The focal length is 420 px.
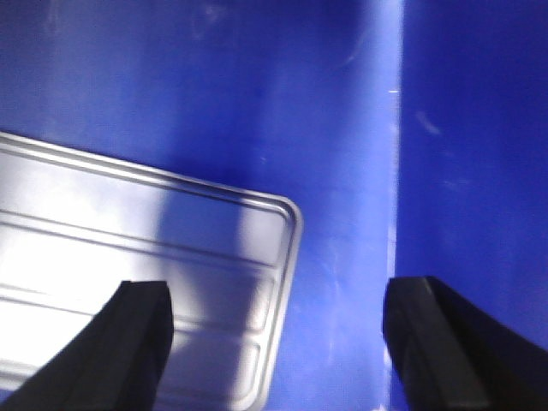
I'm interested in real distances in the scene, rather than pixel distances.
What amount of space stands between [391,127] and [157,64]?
0.169 meters

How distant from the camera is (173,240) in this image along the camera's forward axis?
0.259 m

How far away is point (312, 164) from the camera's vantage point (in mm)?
288

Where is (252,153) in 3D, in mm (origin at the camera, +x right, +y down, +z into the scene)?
(-14, -26, 286)

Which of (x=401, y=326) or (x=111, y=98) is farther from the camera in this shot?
(x=111, y=98)

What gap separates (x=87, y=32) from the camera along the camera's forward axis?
0.285 metres

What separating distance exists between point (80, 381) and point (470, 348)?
0.066 meters

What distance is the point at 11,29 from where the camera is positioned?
0.955 feet

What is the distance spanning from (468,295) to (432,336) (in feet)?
0.633

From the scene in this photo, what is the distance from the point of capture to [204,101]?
0.946ft

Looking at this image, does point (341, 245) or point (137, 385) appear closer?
point (137, 385)

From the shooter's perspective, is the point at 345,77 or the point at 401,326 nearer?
the point at 401,326

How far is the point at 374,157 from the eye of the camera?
29.5cm

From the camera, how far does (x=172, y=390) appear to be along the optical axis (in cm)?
23.9

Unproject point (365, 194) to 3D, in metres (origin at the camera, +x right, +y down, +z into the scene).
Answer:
(0.062, 0.002, 0.285)

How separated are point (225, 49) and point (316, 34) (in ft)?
0.213

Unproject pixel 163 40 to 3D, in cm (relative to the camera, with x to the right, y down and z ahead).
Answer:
(-7.5, -10.3, 29.1)

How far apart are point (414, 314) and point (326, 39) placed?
9.92 inches

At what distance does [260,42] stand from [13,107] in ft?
0.572

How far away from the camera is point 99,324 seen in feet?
0.281

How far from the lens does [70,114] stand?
274mm
